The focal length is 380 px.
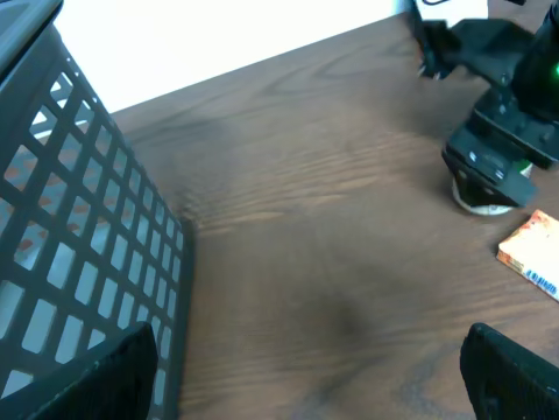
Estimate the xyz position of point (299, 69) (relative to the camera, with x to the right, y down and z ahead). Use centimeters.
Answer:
(3.3, -22.4, 60.2)

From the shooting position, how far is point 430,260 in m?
0.352

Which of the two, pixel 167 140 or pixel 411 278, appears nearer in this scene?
pixel 411 278

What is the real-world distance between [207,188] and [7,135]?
0.308m

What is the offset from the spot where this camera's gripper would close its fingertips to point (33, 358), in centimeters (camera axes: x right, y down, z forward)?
(-12.6, 3.9, 9.8)

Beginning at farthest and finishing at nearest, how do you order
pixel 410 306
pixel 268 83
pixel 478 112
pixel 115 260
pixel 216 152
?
pixel 268 83 > pixel 216 152 > pixel 410 306 > pixel 115 260 > pixel 478 112

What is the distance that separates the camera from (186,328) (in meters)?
0.386

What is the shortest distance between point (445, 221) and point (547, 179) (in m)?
0.113

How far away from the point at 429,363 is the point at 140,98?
0.630 meters

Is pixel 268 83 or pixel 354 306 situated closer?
pixel 354 306

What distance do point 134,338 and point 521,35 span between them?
0.299 metres

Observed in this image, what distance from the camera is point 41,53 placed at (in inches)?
9.31

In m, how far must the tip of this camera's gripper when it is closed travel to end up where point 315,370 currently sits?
0.257

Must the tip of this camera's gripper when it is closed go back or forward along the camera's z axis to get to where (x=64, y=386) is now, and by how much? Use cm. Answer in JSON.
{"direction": "back", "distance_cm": 2.8}

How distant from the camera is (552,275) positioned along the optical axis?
0.943 feet

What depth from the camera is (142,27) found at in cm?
60.2

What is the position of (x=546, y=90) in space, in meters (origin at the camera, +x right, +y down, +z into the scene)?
(0.161, -0.072, 0.215)

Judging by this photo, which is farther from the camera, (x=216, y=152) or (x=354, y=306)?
(x=216, y=152)

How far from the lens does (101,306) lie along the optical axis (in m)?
0.255

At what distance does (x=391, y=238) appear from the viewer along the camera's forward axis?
0.378 m

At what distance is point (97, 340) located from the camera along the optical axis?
0.244 m

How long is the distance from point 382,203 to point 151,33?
18.23 inches

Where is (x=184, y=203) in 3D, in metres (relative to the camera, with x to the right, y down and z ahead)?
(-0.122, -0.008, 0.499)

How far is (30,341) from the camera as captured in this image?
0.677 ft

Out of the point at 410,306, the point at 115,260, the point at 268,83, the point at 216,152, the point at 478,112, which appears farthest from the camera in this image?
the point at 268,83

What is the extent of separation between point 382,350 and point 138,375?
10.62 inches

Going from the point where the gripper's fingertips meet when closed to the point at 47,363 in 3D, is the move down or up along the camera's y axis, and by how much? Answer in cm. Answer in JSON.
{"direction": "down", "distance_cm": 4.5}
